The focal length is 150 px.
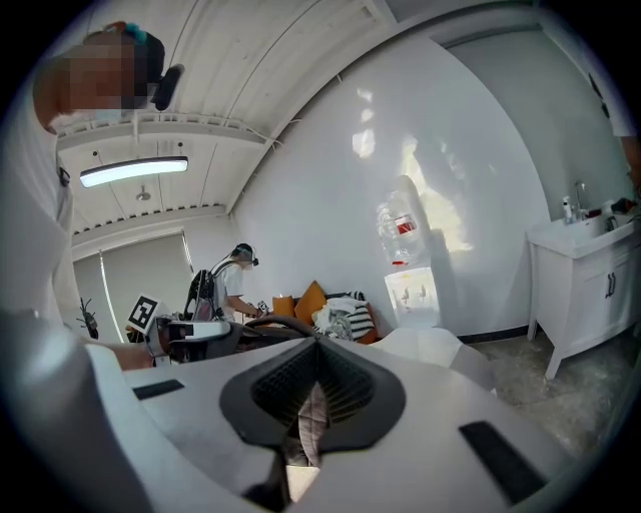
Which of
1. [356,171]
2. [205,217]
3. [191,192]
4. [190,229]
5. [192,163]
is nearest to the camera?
[356,171]

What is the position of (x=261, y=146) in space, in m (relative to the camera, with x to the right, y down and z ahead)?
(-0.740, -1.429, 1.555)

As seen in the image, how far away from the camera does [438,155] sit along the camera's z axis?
0.764 meters

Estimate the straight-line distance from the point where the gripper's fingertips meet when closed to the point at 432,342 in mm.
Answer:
899

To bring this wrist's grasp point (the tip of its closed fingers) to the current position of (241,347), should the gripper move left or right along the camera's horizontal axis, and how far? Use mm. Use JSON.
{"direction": "left", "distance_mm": 136}

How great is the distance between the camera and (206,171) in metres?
1.697

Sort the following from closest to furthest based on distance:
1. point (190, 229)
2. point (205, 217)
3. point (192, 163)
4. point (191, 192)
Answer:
point (192, 163)
point (191, 192)
point (190, 229)
point (205, 217)

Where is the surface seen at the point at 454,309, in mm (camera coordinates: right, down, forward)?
(1027, 370, 920)

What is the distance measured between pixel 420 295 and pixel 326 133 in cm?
163.4

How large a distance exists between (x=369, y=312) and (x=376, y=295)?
17.1 centimetres

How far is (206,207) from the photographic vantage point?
8.172 feet

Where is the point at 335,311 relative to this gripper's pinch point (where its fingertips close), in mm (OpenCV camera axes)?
(127, 383, 1176)

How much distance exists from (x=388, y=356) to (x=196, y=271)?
312.0 centimetres

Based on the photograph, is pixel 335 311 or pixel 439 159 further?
pixel 335 311

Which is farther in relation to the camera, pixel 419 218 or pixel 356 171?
pixel 356 171

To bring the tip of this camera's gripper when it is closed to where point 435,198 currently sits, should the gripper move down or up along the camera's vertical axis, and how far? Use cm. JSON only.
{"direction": "up", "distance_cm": 48.8}

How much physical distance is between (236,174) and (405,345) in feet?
9.786

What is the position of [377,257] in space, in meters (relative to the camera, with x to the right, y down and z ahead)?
(0.482, -0.037, 1.264)

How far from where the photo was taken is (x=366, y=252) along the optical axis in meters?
1.319

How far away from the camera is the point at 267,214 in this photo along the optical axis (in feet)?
6.918

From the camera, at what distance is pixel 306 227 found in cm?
169.3

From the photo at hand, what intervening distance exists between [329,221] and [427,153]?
3.357 ft

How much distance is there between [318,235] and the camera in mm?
1613

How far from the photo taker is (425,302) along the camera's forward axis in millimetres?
817

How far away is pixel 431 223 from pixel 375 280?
660 millimetres

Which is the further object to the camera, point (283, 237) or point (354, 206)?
point (283, 237)

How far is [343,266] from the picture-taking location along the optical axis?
1.507 metres
